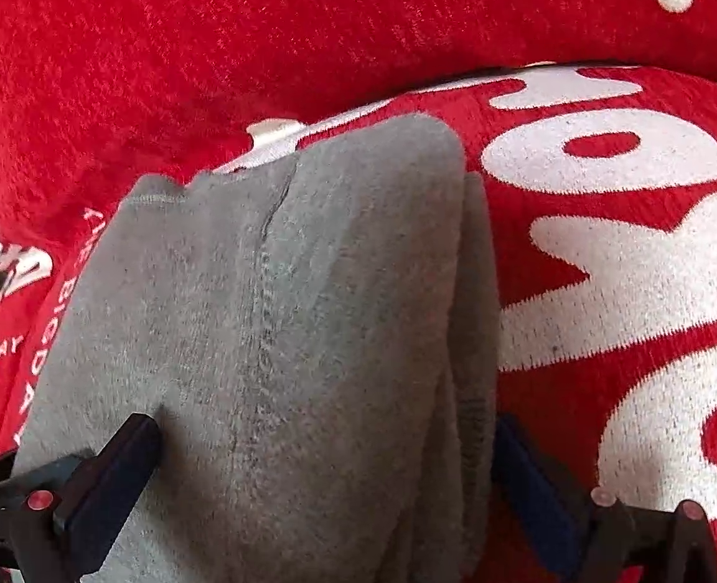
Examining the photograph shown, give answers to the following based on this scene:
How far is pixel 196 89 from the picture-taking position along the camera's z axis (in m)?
0.195

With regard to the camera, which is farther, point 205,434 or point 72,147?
point 72,147

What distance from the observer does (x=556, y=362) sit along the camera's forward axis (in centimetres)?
11.2

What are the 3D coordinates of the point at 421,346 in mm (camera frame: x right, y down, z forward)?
(16, 14, 97)

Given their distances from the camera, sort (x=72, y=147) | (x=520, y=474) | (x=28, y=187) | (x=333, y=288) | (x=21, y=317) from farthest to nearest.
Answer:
(x=21, y=317) → (x=28, y=187) → (x=72, y=147) → (x=333, y=288) → (x=520, y=474)

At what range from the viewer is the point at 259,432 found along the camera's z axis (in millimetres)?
94

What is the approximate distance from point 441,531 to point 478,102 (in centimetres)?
21.5

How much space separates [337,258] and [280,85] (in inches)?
5.98

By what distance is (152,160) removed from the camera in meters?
0.269

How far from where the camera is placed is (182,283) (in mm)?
139

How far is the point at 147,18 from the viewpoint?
157 mm

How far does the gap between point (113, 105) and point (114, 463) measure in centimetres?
24.3

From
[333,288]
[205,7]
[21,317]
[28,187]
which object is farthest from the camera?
[21,317]

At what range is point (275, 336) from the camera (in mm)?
107

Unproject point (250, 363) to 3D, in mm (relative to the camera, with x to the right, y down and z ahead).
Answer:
(-31, 21, 105)

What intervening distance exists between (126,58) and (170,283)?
0.544ft

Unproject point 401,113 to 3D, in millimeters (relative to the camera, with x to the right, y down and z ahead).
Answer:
(29, -112, 222)

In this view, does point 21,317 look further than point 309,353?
Yes

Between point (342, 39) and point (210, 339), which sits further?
point (342, 39)

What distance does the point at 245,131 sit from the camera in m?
0.260

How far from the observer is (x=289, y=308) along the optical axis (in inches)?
4.31

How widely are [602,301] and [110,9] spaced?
0.297 meters
